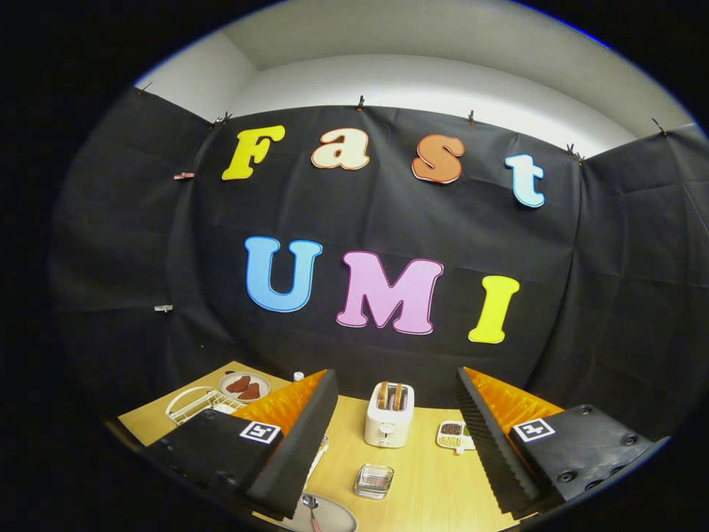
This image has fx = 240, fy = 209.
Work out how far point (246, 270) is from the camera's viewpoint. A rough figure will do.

95 cm

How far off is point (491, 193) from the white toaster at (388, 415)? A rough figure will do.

94 cm

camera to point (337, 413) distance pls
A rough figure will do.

67 cm

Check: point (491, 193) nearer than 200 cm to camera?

Yes

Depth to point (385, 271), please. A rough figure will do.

86 cm

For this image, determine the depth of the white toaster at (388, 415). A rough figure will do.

49 cm

